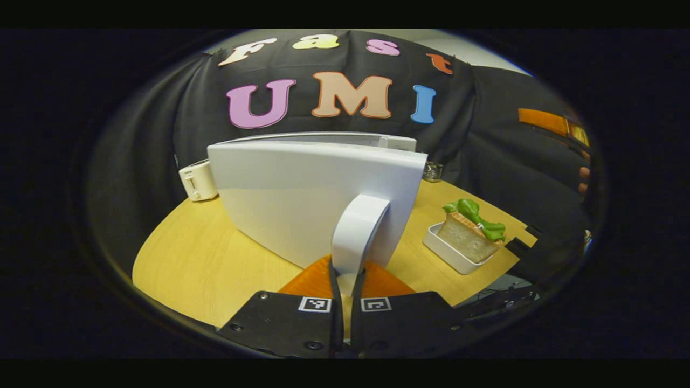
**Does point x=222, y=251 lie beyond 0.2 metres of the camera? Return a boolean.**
true

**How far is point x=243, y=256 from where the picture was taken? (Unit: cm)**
27.8 centimetres

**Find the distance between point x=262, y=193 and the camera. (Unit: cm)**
17.6 centimetres

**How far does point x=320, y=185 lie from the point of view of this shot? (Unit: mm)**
130 millimetres

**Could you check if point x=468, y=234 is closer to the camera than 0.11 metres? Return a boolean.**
false

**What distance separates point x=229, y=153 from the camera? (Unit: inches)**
6.9 inches

